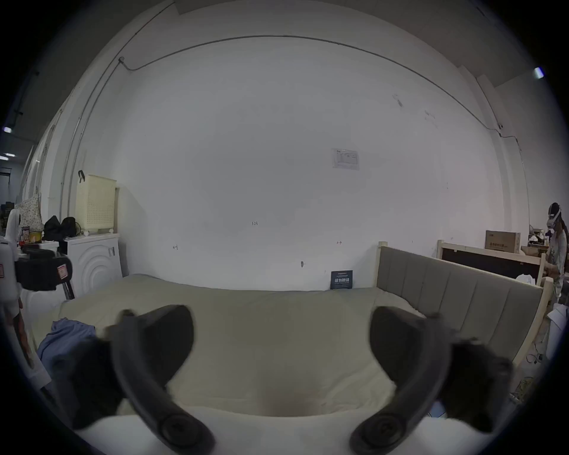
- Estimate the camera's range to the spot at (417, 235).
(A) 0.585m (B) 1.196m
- B
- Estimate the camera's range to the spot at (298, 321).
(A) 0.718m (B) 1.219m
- A
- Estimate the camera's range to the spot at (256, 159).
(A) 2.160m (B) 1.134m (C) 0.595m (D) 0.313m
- B
